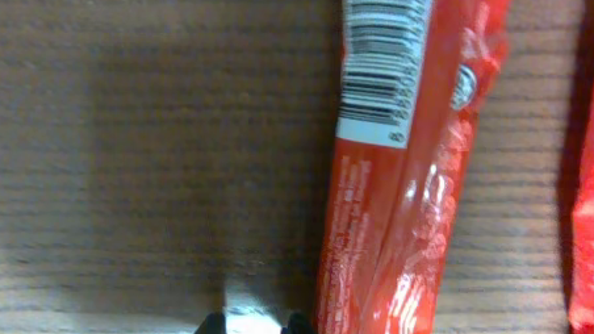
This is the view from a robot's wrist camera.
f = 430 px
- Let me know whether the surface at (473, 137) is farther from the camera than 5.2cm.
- Yes.
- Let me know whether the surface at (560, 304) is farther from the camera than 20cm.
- No.
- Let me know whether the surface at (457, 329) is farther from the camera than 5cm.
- Yes.
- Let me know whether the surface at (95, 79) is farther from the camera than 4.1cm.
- Yes.
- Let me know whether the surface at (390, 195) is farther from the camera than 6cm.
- Yes.
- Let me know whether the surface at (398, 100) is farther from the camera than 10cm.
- No.
